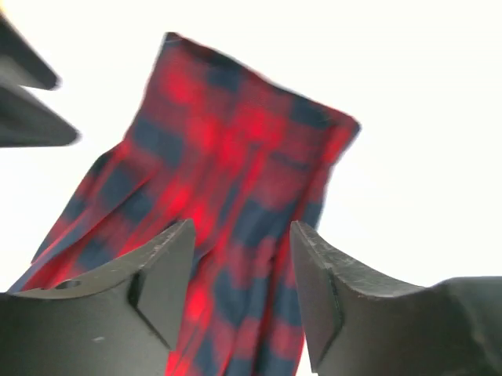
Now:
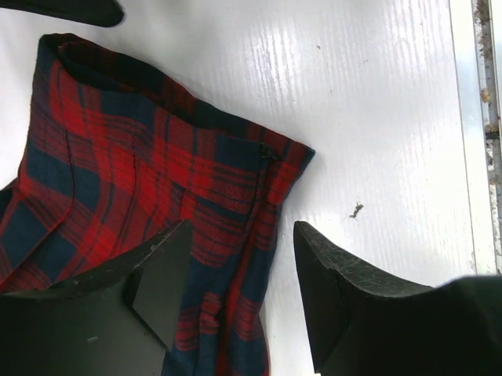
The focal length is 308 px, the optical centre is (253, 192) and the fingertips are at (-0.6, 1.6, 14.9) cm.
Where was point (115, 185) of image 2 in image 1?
[202, 145]
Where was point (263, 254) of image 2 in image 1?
[314, 207]
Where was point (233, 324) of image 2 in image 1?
[282, 271]
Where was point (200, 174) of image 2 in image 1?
[275, 131]
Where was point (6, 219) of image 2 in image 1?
[104, 177]
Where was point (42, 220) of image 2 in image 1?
[135, 177]
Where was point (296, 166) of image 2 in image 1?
[347, 136]
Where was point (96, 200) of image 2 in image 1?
[183, 159]
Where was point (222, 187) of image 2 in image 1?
[290, 143]
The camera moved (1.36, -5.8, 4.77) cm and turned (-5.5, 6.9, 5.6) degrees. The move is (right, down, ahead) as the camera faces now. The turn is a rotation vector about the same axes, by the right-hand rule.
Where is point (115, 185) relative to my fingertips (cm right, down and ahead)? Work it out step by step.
In image 1: (202, 145)
Lens distortion: small
With the camera's turn undone = (202, 145) rotated by (5.5, -6.9, -5.6) degrees = (155, 120)
Parallax in y = 120 − 185 = -65 px
Pixels from centre = 120 − 192 = -72 px
Depth = (focal length × move down − pixels from centre × move ahead) ÷ parallax = (308 × (-5.8) − (-72) × 4.77) ÷ (-65) = (-1786.4 − (-343.44)) ÷ (-65) = -1442.96 ÷ (-65) = 22.2 cm
Right of the camera = (x − centre x) × depth ÷ focal length = (115 − 253) × 22.2 ÷ 308 = -9.9 cm
Down from the camera = (y − centre y) × depth ÷ focal length = (185 − 192) × 22.2 ÷ 308 = -0.5 cm
From the fingertips = (right, down, depth) − fingertips = (-9.9, -0.5, 22.2) − (-0.6, 1.6, 14.9) = (-9.3, -2.1, 7.3) cm
Between the fingers? no
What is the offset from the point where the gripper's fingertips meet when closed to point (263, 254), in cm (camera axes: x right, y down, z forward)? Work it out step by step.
In image 1: (314, 207)
Lens distortion: small
With the camera's turn undone = (314, 207) rotated by (5.5, -6.9, -5.6) degrees = (276, 173)
Parallax in y = 173 − 254 = -81 px
Pixels from centre = 173 − 192 = -19 px
Depth = (focal length × move down − pixels from centre × move ahead) ÷ parallax = (308 × (-5.8) − (-19) × 4.77) ÷ (-81) = (-1786.4 − (-90.63)) ÷ (-81) = -1695.77 ÷ (-81) = 20.9 cm
Right of the camera = (x − centre x) × depth ÷ focal length = (263 − 253) × 20.9 ÷ 308 = 0.7 cm
Down from the camera = (y − centre y) × depth ÷ focal length = (254 − 192) × 20.9 ÷ 308 = 4.2 cm
From the fingertips = (right, down, depth) − fingertips = (0.7, 4.2, 20.9) − (-0.6, 1.6, 14.9) = (1.3, 2.6, 6.0) cm
Between the fingers? no
